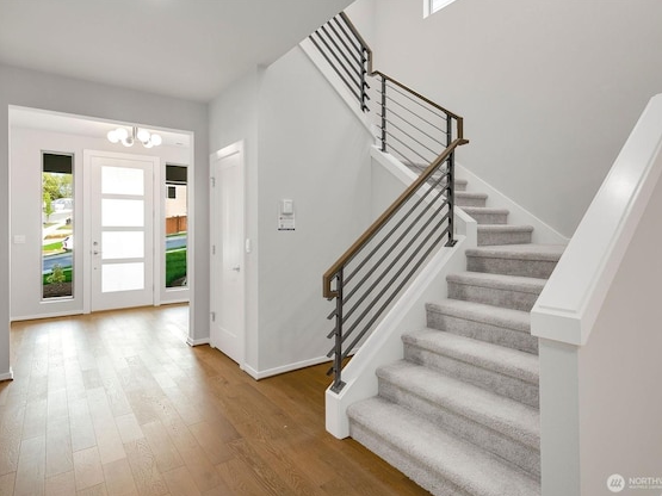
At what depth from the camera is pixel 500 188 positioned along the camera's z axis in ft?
13.9

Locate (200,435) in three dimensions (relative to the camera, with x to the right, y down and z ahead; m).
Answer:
(-0.84, 1.20, 2.42)

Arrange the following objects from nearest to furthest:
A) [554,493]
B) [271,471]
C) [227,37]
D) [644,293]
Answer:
[554,493] < [644,293] < [271,471] < [227,37]

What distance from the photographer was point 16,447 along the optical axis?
2.23 m

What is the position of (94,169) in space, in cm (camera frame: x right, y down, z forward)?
(-379, -125, 598)

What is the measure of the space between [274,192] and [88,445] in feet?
7.49

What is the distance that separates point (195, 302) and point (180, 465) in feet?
7.85

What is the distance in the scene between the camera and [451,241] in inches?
122

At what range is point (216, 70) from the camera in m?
3.45

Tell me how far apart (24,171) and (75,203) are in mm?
797

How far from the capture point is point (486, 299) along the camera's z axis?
2739mm

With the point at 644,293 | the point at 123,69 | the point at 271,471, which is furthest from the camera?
the point at 123,69

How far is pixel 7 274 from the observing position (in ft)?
10.8

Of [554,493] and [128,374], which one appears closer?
[554,493]

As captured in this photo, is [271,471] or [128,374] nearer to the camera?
[271,471]

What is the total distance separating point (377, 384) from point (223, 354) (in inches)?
80.1

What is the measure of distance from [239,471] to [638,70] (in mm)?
4175

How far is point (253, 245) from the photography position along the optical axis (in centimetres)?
342

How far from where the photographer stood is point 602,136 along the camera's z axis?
3.44 meters

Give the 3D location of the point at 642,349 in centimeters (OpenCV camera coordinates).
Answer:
(132, 43, 169)

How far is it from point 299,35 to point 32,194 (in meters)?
5.16

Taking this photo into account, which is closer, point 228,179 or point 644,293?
point 644,293

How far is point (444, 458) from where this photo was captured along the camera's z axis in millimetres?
1907
